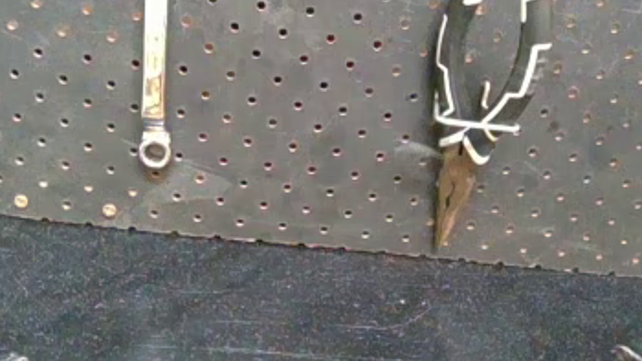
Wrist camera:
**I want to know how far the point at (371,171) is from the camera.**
about 36.0 centimeters

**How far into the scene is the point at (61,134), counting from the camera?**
about 34.0 centimeters

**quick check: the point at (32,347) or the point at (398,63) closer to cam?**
the point at (32,347)

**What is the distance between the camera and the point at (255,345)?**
about 30.2 centimeters

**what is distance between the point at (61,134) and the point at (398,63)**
about 19.8 centimeters

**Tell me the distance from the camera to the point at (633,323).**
about 35.9 centimeters

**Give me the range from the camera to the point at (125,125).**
about 34.0 centimeters

